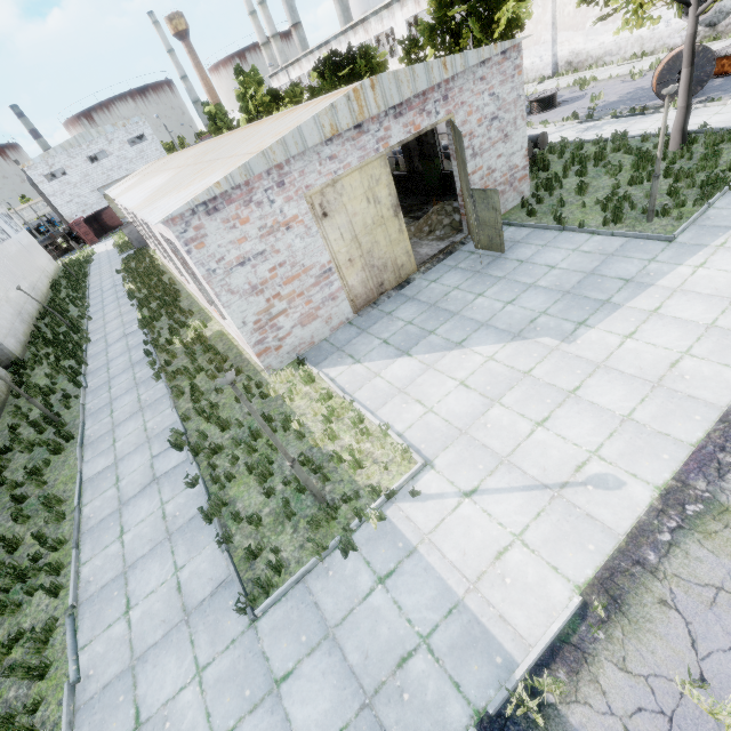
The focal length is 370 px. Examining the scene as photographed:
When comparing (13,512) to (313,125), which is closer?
(313,125)

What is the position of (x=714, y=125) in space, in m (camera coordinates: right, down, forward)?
(13.40, -9.24, 14.04)

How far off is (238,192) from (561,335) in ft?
27.7

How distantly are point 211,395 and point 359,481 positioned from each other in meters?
6.49

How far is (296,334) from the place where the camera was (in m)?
11.3

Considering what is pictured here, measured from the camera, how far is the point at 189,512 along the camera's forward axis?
8.26m

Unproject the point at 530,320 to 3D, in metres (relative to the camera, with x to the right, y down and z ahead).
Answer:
(4.17, -1.14, 9.24)

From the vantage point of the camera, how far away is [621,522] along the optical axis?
5.33 meters

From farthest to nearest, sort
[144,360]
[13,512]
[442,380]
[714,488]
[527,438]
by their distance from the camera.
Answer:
[144,360] > [13,512] > [442,380] > [527,438] > [714,488]

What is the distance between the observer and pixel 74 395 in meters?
14.6

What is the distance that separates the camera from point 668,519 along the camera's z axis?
5.18 metres

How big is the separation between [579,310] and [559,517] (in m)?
5.43

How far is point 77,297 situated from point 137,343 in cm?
1518

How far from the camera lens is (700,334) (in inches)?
286

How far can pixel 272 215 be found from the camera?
9.56 metres

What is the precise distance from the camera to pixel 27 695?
636 centimetres

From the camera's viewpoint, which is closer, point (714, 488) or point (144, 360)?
point (714, 488)

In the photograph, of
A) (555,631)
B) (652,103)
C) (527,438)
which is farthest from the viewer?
(652,103)

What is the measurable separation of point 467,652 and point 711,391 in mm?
5925

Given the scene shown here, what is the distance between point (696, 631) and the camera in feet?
13.9

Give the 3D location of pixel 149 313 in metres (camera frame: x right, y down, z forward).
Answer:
(-11.27, -2.71, 19.03)

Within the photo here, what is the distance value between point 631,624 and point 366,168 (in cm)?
1119

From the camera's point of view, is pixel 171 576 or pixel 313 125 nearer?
pixel 171 576
